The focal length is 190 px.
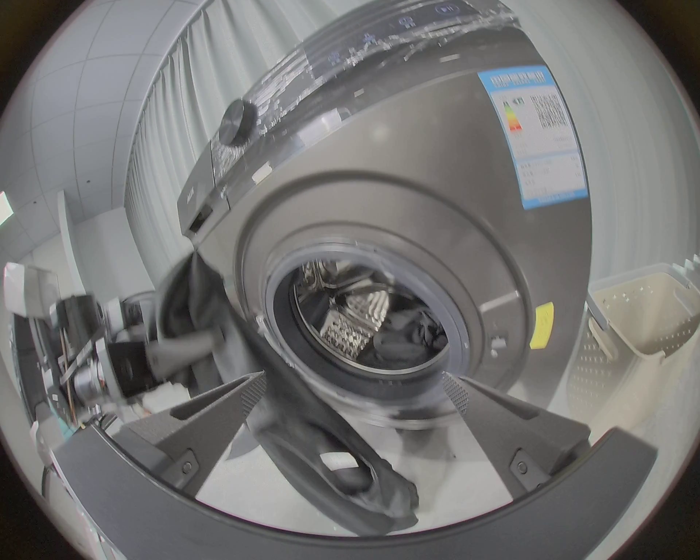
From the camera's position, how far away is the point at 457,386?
0.266 feet

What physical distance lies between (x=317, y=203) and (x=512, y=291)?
0.702ft

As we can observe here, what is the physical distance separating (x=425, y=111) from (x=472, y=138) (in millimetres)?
40

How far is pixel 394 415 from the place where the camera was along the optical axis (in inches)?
12.42

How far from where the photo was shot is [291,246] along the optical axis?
23.4 cm

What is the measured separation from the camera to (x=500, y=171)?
0.107 m

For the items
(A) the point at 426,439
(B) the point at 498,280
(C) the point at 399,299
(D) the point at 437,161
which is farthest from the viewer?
(C) the point at 399,299

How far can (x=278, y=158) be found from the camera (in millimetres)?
170

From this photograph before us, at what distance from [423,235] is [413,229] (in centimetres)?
1.1

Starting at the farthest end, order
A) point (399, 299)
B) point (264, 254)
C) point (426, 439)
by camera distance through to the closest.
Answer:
point (399, 299) → point (426, 439) → point (264, 254)

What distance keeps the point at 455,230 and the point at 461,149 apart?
6.6 cm

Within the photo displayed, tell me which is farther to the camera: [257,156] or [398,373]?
[398,373]

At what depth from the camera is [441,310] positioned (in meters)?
0.183

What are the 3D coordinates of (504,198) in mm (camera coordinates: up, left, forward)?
(63, -119, 114)

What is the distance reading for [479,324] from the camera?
0.176 meters

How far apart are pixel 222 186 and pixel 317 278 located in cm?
43.4

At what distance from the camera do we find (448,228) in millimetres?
148

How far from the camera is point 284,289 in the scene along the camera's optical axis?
30.6 cm

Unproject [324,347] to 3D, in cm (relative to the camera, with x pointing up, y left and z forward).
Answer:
(-15.5, 6.0, 41.9)

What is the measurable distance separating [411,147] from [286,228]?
167mm

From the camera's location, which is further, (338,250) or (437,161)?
(338,250)

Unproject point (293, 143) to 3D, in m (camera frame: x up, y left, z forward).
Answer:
(0.133, 0.056, 0.157)

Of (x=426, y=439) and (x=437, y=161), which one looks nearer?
(x=437, y=161)
